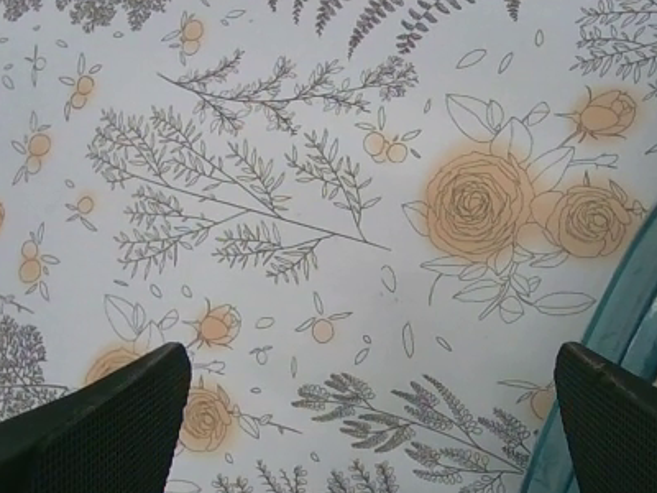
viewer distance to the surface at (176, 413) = 14cm
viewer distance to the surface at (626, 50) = 23cm
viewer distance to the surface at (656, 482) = 9cm
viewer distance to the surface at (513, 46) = 24cm
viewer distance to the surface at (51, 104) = 32cm
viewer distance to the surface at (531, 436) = 22cm
